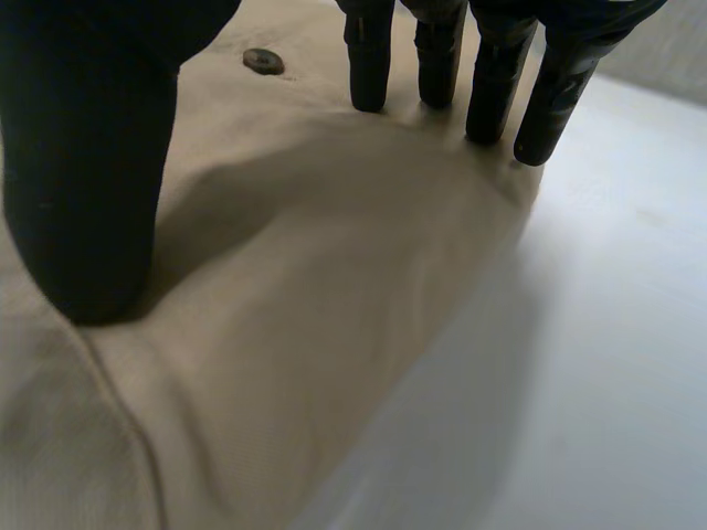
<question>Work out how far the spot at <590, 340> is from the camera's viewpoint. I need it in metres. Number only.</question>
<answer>0.256</answer>
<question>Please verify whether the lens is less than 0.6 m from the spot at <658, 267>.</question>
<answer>yes</answer>
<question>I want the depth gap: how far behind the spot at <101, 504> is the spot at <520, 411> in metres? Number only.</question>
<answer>0.094</answer>
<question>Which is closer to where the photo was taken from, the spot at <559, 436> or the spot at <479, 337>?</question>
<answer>spot at <559, 436></answer>
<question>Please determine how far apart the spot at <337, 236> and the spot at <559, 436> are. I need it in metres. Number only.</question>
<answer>0.151</answer>
